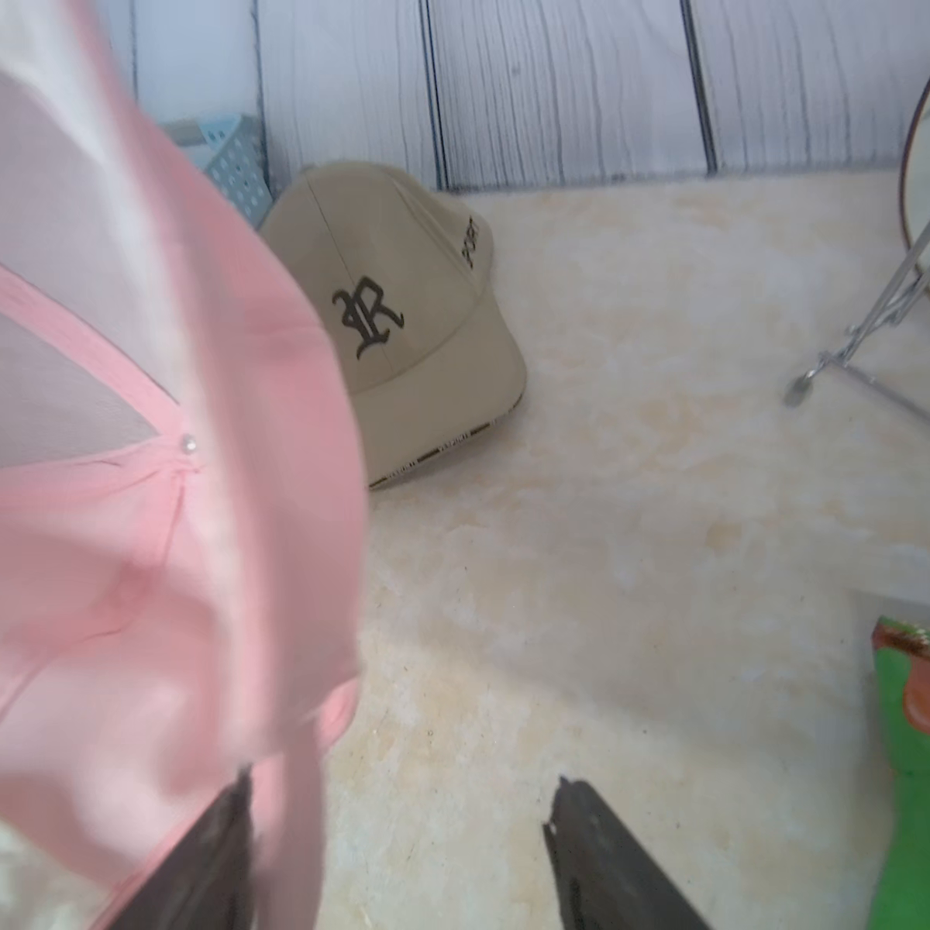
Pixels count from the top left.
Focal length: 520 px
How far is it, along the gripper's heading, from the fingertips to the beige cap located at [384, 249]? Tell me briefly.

Roughly 299 millimetres.

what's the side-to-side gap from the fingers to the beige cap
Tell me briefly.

Maybe 18 millimetres left.

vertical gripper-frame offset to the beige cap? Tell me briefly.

About 70 millimetres up.

